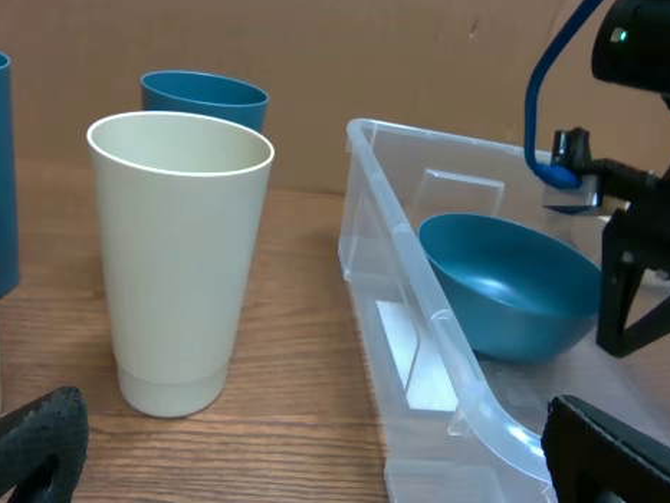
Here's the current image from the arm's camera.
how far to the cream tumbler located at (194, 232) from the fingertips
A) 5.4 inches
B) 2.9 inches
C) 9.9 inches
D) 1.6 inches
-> A) 5.4 inches
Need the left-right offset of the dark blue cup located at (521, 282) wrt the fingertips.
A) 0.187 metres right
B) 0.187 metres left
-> A) 0.187 metres right
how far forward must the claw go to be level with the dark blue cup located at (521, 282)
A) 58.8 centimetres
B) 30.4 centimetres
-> B) 30.4 centimetres
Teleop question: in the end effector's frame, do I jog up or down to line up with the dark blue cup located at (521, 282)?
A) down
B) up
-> A) down
